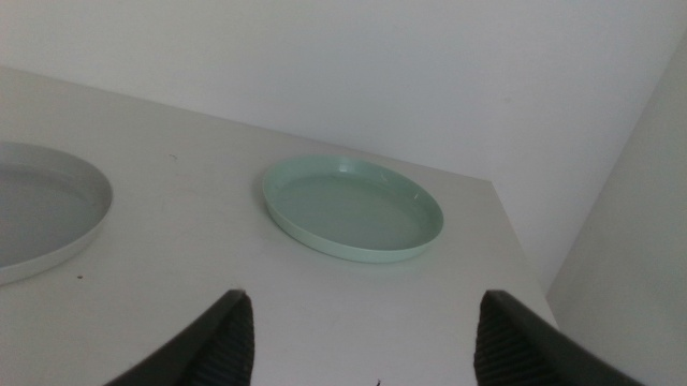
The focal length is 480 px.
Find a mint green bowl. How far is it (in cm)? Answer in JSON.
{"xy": [345, 204], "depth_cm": 51.4}
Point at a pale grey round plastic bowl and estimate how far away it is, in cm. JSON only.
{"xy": [56, 191], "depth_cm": 41.9}
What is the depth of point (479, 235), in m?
0.52
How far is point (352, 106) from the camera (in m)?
0.63
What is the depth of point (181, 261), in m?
0.38
